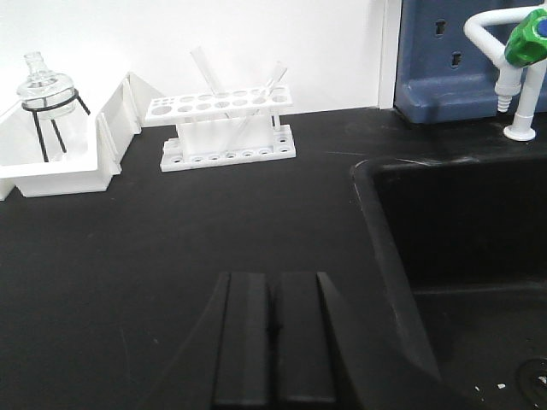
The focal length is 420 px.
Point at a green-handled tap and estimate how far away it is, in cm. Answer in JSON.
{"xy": [526, 44], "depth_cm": 38.7}
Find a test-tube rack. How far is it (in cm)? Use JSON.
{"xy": [225, 128], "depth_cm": 67.1}
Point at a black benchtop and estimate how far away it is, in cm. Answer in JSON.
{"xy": [108, 272], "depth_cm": 50.9}
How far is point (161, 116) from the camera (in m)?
0.621
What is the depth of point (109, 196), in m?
0.636
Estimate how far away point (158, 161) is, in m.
0.705
